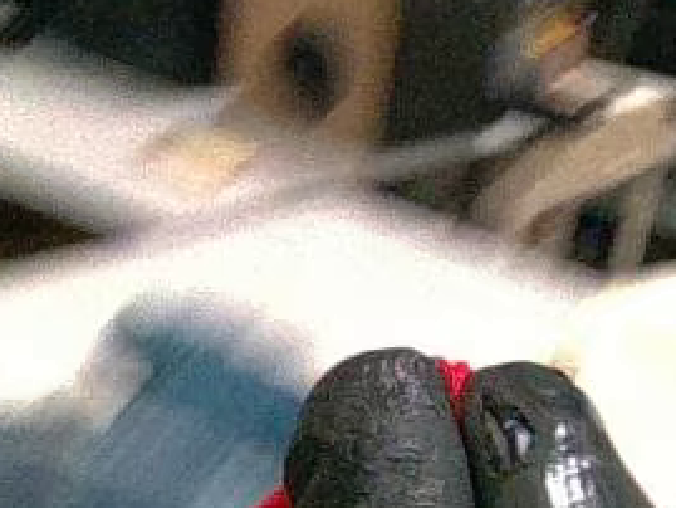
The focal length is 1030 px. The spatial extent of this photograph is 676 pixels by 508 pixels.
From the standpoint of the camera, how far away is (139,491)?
36.8 cm

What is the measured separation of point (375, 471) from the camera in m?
0.07

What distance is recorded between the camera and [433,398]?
82mm

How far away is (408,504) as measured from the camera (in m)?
0.07

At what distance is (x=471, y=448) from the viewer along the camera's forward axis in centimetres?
8.0

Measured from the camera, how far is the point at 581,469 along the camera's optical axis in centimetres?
7.2

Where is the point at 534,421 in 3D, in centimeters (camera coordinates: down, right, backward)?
(1.3, 1.5, -7.7)

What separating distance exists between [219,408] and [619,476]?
36.4cm

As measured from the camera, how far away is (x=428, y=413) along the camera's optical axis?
0.260ft

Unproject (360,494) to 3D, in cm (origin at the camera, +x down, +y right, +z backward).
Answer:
(1.6, 0.2, -6.8)

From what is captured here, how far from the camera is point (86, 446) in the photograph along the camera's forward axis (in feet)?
1.23

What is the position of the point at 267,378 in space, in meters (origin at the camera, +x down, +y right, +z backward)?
(0.054, -0.030, -0.441)

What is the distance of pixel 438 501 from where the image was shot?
6.9cm
